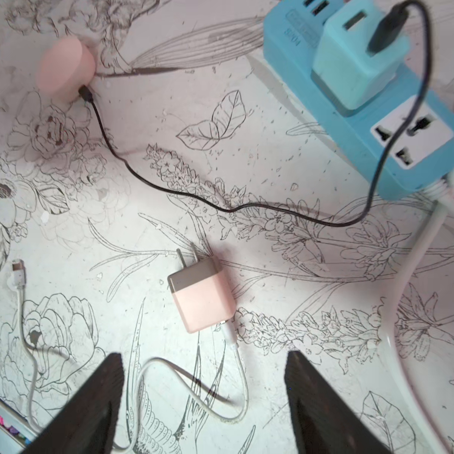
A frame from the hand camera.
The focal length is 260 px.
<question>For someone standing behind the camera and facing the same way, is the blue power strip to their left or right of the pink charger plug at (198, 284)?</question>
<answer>right</answer>
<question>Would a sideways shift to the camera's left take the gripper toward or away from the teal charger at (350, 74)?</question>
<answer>away from</answer>
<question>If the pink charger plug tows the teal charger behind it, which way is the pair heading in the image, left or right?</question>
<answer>left</answer>
